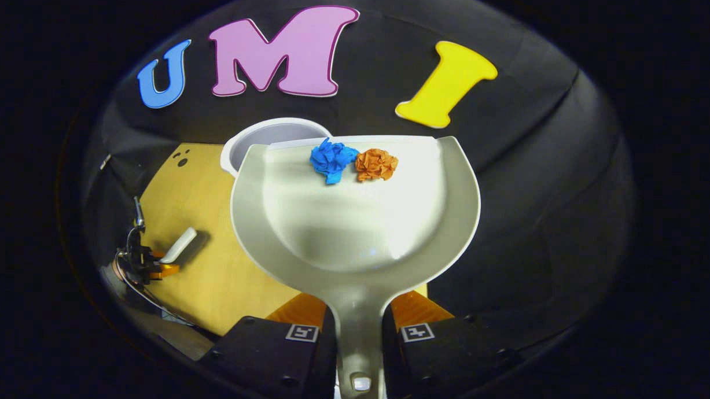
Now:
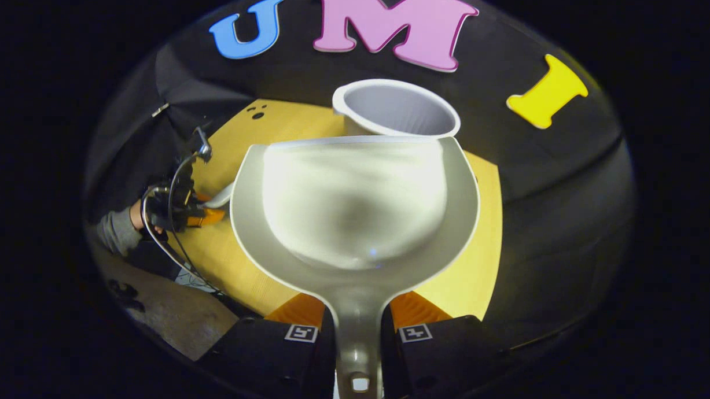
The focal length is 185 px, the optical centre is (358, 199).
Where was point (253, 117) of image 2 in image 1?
[178, 164]
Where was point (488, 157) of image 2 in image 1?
hidden
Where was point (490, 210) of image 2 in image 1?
hidden
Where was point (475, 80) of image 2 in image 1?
[360, 97]
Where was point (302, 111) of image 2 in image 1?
[217, 153]
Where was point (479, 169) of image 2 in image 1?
hidden
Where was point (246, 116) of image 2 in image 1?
[173, 163]
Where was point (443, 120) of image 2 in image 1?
hidden
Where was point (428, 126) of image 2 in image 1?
hidden
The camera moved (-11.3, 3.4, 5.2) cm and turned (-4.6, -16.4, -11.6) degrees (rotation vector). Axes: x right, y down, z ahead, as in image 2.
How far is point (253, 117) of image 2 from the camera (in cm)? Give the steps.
In image 1: (178, 164)
Lens distortion: too large to triangulate
Estimated depth ≈ 59.3 cm
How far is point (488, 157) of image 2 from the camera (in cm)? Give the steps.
In image 1: hidden, so can't triangulate
Estimated depth ≈ 52.7 cm
